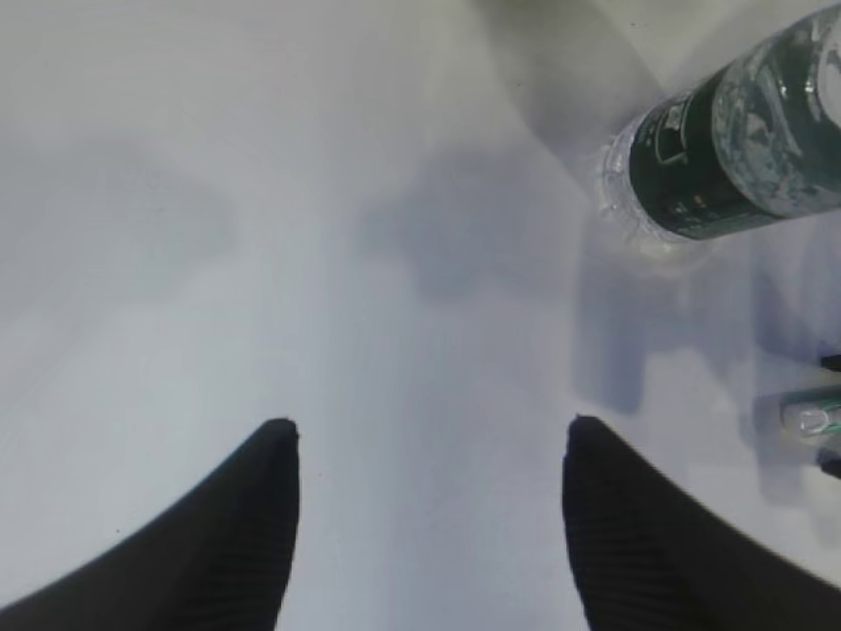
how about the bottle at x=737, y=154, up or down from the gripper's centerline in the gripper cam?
Up

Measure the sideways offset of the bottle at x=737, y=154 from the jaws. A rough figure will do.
9 cm to the right

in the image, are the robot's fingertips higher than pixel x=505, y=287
No

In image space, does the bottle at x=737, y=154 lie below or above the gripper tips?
Above

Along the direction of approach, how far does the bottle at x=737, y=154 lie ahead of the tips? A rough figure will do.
9 cm

